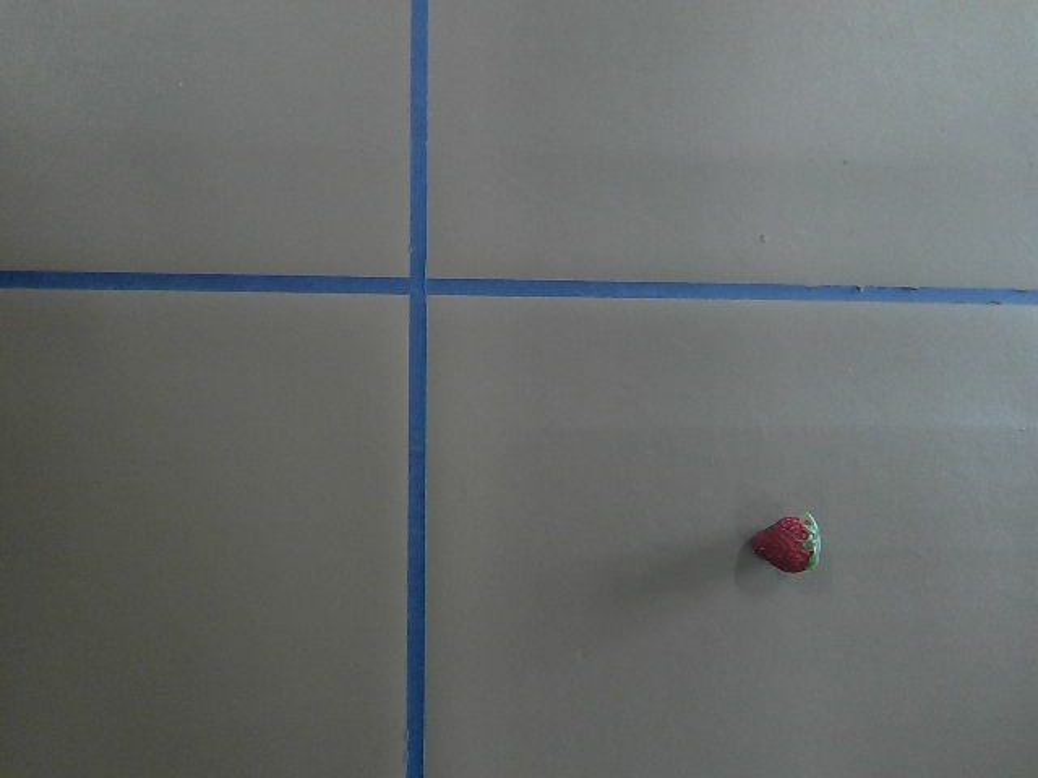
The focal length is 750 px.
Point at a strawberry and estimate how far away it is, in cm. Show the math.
Location: (790, 543)
Endpoints: (758, 553), (820, 538)
Size in the image = √((820 − 758)² + (553 − 538)²) = 64 px
Actual size ≈ 3.4 cm
Distance = focal length × actual size ÷ size in the image = 750 × 3.4 ÷ 64 = 39.8 cm
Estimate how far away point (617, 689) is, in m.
0.43
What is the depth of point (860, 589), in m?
0.45
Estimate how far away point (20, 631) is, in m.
0.41
